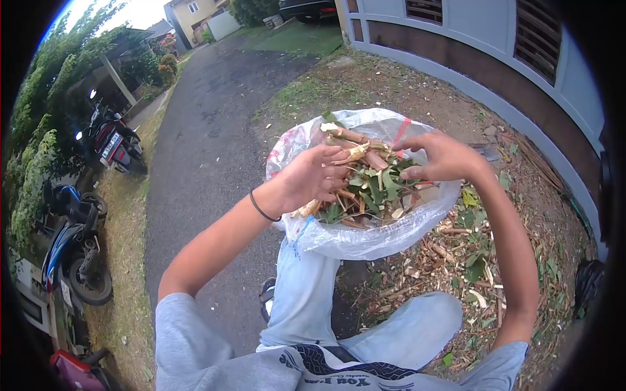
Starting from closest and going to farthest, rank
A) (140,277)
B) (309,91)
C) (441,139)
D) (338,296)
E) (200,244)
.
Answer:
(441,139) → (200,244) → (338,296) → (140,277) → (309,91)

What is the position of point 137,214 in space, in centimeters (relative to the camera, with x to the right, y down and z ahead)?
(-157.5, 16.1, 135.1)

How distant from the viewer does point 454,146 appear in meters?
0.214

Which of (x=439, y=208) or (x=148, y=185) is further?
(x=148, y=185)

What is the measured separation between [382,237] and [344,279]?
55.4 cm

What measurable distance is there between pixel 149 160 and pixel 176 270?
228.1 cm

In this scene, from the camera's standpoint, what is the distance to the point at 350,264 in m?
0.780

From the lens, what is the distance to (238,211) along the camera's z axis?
273 mm

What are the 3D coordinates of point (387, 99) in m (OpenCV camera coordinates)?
(0.581, -0.712, 1.253)

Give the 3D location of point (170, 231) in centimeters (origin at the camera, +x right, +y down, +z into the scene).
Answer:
(-90.0, 22.8, 107.7)

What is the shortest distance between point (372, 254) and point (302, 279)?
7.36 inches

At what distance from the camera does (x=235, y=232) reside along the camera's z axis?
0.272 meters

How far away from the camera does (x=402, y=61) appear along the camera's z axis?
142.8 centimetres

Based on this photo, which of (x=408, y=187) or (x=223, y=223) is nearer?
(x=223, y=223)

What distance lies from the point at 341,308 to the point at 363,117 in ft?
2.273

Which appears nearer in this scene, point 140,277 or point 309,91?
point 140,277

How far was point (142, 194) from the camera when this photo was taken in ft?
4.795

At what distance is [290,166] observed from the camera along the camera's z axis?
27.5cm

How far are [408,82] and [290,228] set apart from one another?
1592 mm

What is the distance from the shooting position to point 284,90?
62.74 inches

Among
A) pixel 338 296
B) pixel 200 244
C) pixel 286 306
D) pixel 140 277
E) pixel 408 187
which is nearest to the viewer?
pixel 200 244

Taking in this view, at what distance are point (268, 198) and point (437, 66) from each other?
5.936ft

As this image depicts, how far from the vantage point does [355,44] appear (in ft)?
5.583
